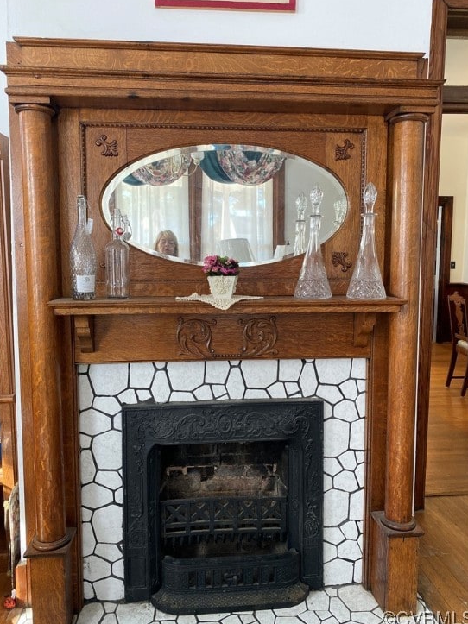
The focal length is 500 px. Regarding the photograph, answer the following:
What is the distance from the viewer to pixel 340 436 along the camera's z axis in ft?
6.47

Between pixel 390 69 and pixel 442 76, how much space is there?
3.43 feet

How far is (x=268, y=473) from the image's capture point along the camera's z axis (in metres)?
2.08

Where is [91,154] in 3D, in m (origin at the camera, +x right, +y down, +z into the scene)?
(-0.50, -0.56, 1.75)

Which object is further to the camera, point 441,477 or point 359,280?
point 441,477

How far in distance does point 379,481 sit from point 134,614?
105 cm

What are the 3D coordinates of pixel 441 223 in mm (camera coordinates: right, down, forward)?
(2902, -1244, 6998)

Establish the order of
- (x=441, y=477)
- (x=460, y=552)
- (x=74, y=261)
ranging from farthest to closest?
(x=441, y=477) → (x=460, y=552) → (x=74, y=261)

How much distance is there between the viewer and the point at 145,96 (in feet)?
5.33

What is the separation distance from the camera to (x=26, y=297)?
1801mm

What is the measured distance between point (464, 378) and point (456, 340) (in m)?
0.41

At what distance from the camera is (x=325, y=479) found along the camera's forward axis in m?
1.98

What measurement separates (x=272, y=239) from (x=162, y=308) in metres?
0.50

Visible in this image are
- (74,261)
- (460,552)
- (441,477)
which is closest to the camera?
(74,261)

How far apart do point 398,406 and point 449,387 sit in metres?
3.35

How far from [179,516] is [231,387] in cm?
55

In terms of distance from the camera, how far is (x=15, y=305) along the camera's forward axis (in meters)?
1.88

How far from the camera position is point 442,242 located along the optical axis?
6.98 meters

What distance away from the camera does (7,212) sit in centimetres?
197

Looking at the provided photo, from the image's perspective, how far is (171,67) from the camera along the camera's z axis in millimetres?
1697

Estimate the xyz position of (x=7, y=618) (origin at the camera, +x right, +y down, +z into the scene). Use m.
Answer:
(-0.85, 1.15, 1.88)

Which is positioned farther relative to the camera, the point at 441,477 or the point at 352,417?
the point at 441,477
